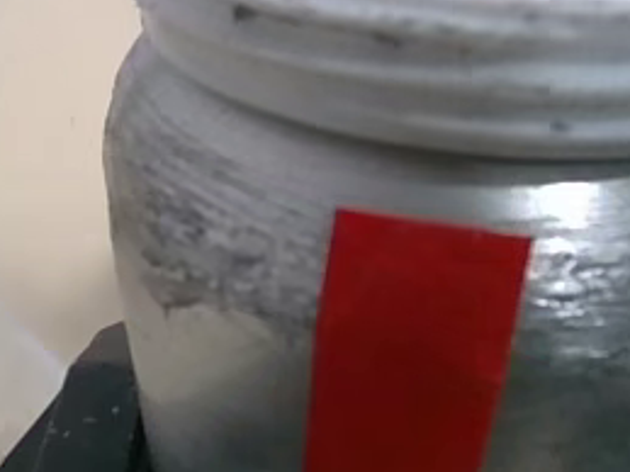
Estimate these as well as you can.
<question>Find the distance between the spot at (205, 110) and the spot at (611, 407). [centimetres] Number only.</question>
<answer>2.9</answer>
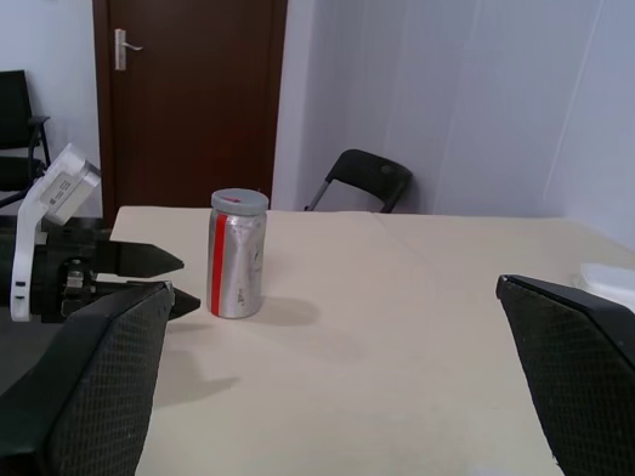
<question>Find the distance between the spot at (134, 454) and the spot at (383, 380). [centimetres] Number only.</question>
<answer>32.0</answer>
